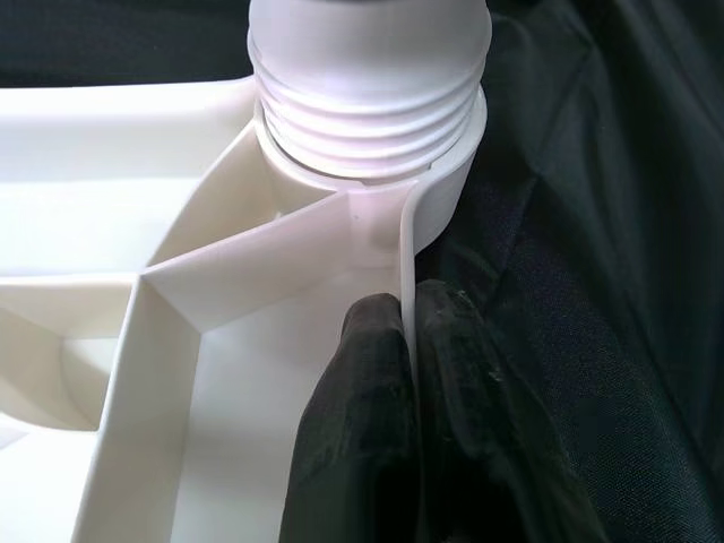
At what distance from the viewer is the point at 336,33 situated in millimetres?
87

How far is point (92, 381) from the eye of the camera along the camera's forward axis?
139 millimetres

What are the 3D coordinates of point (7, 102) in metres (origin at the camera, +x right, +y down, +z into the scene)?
(-0.123, -0.057, 0.158)

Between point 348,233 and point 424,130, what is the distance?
1.44 inches

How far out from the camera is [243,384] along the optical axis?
13.3 cm

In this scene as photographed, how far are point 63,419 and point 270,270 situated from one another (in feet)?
0.239

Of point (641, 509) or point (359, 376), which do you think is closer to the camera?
point (359, 376)

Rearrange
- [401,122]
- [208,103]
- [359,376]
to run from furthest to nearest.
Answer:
[208,103], [401,122], [359,376]

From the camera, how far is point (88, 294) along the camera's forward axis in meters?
0.123

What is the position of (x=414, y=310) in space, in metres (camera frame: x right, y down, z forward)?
(0.009, 0.007, 0.082)

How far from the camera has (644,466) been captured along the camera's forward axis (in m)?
0.114

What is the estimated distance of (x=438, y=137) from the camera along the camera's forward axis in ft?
0.343

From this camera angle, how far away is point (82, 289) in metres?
0.121

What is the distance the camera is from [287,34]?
90 mm

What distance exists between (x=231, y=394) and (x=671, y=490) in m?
0.116

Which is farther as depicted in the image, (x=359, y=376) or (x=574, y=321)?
(x=574, y=321)

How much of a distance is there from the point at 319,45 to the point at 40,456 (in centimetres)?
12.9

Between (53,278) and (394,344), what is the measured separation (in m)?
0.100

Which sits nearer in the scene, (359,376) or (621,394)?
(359,376)

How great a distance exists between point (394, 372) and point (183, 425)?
89mm

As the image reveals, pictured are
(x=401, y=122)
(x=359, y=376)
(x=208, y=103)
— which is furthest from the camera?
(x=208, y=103)

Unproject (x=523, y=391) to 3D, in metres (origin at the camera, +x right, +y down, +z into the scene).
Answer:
(0.021, 0.017, 0.063)

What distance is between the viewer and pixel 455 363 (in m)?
0.065
